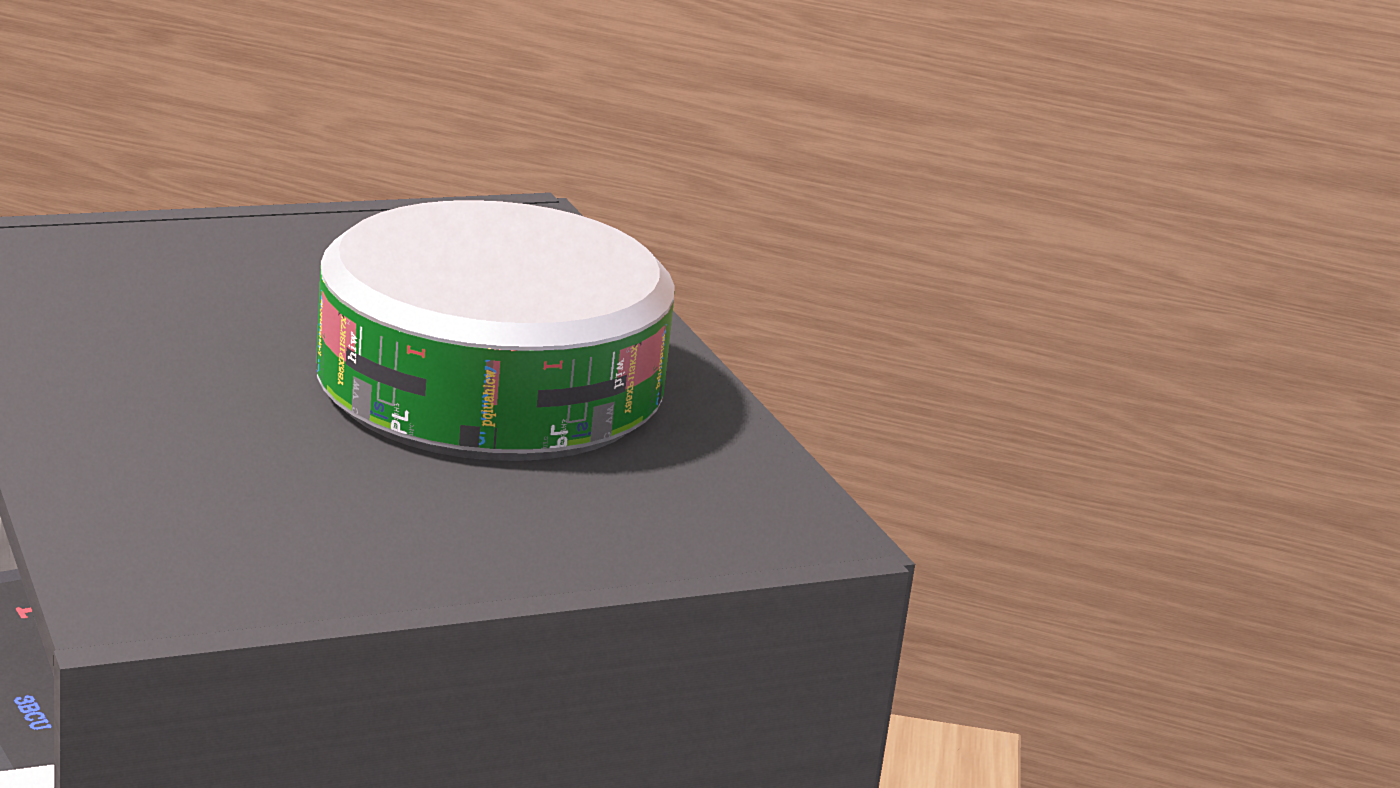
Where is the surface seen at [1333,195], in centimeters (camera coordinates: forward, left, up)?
(238.1, -60.7, 19.0)

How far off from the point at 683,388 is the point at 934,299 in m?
1.935

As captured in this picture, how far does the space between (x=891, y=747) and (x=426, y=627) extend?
1114 mm

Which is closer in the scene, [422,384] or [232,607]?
[232,607]

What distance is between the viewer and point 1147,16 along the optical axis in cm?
236.9

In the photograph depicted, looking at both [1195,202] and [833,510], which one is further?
[1195,202]

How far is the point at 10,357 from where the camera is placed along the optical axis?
1.964 ft

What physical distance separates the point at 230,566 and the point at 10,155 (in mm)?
2406

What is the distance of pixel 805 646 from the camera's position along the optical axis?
0.546 meters

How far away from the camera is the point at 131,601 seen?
1.647 ft

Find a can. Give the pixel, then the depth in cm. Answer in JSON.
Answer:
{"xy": [493, 329], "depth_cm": 56.1}

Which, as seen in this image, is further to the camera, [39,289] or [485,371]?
[39,289]

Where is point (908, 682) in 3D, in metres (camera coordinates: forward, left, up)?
(2.720, -0.228, -0.316)

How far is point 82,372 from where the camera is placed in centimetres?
59.5

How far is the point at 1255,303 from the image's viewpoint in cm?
244.4

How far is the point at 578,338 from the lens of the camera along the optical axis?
566 mm

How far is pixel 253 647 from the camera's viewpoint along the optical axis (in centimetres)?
49.0

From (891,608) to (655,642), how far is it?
0.185 feet
